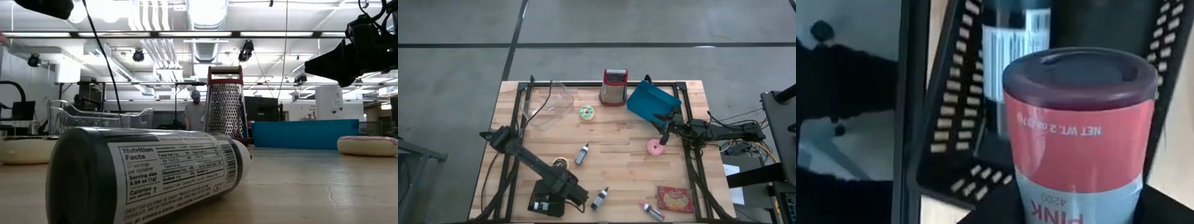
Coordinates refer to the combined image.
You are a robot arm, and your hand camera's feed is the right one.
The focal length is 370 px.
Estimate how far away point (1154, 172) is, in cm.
21.5
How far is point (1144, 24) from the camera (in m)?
0.21
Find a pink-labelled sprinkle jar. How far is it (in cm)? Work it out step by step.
Position in the image: (1072, 192)
Opposite edges: (1019, 188), (1142, 188)
Apparent size = 1142 - 1019 = 123 px
Actual size ≈ 2.8 cm
Distance from the camera = focal length · actual size / apparent size = 370 · 2.8 / 123 = 8.4 cm
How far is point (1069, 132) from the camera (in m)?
0.07
